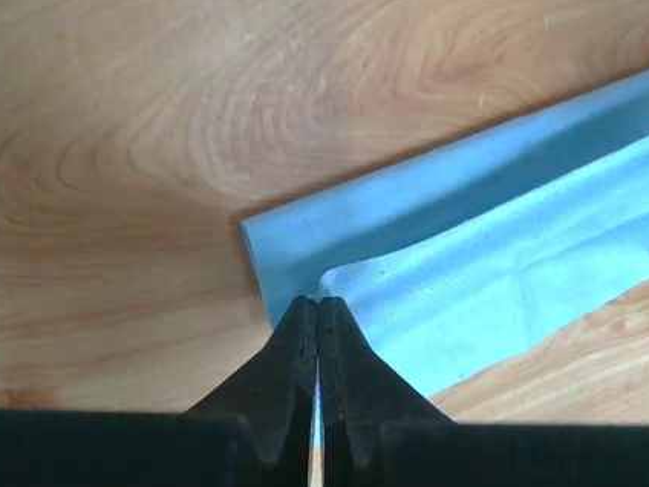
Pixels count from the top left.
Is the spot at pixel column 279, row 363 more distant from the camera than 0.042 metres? yes
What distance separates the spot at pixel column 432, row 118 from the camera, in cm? 16.0 centimetres
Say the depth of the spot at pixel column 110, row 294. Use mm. 143 millimetres
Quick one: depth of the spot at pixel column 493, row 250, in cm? 18.1 centimetres
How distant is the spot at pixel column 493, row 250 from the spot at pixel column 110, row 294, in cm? 10.0 centimetres
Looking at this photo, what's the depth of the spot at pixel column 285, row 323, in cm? 12.2 centimetres
